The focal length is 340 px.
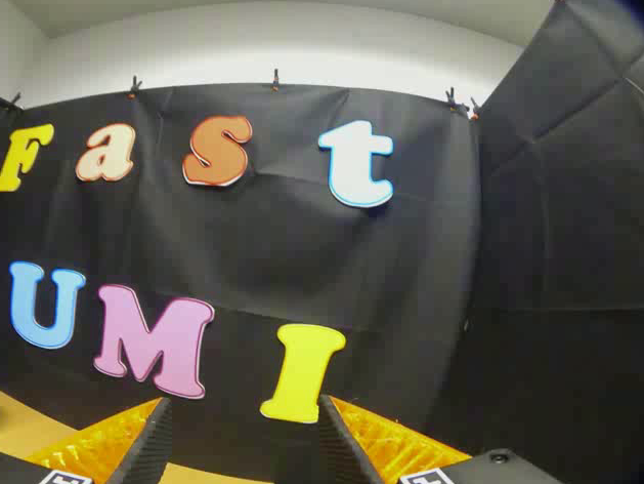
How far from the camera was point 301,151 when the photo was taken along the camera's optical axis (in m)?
0.87

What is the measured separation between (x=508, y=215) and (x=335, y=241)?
47.3cm

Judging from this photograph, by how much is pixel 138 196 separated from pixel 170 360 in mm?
528

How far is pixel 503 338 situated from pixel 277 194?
69.5 centimetres

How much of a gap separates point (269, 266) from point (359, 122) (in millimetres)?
534

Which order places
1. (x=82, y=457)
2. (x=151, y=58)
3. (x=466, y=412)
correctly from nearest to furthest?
(x=82, y=457) → (x=466, y=412) → (x=151, y=58)

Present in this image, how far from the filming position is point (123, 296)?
0.76 meters

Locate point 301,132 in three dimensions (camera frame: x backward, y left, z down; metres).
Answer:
(-0.889, 0.045, -0.350)

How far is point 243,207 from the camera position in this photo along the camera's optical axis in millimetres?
824

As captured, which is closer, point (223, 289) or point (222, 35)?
point (223, 289)

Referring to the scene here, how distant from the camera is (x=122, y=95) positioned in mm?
901

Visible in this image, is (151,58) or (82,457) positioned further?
(151,58)

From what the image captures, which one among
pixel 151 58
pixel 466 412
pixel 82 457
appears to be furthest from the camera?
pixel 151 58

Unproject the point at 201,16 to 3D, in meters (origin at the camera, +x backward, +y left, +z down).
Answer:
(-1.098, 0.453, -1.185)

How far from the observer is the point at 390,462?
0.266 ft

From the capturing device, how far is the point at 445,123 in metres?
0.94

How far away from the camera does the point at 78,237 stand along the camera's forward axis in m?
0.80

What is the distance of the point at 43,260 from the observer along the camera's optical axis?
0.77m

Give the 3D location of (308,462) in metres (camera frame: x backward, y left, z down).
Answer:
(-0.734, -0.009, 0.696)

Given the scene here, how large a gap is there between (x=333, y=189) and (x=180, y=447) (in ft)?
3.09

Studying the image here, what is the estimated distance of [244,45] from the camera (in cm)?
108.0

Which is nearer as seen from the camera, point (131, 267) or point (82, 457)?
point (82, 457)

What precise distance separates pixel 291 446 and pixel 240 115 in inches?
42.89
